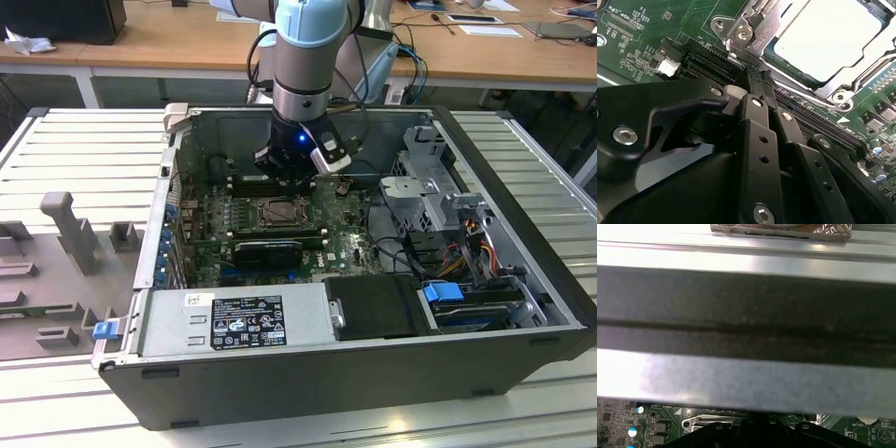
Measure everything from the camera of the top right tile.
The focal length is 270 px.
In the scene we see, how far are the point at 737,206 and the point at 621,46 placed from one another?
0.415 ft

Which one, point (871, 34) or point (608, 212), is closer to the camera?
point (608, 212)

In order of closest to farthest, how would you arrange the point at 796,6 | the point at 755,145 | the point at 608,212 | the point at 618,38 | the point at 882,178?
1. the point at 608,212
2. the point at 755,145
3. the point at 796,6
4. the point at 618,38
5. the point at 882,178

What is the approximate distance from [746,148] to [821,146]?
1.76 inches

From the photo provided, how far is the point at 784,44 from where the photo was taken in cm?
14.0

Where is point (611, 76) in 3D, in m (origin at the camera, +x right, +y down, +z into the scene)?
(-0.082, -0.022, 0.161)

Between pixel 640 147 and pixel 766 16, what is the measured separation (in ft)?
0.300

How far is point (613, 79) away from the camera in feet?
0.528

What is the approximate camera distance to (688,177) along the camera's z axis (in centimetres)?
7.3

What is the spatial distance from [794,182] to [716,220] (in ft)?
0.113

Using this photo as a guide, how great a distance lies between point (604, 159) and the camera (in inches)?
2.53

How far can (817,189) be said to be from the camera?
8.2 cm

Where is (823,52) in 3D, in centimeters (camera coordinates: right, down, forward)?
(4.0, -3.1, 14.3)

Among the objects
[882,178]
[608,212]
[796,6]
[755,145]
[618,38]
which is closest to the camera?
[608,212]

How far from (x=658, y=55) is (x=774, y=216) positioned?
0.384ft

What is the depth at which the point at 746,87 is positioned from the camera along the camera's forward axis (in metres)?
0.138

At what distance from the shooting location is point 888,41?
0.140m

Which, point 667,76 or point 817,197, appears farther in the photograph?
point 667,76

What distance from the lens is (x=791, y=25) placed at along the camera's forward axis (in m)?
0.134

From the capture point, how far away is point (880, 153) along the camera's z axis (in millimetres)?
200

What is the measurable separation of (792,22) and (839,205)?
8.9 centimetres

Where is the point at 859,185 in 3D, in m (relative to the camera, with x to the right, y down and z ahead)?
(0.041, 0.027, 0.102)

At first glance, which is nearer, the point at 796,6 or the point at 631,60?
the point at 796,6
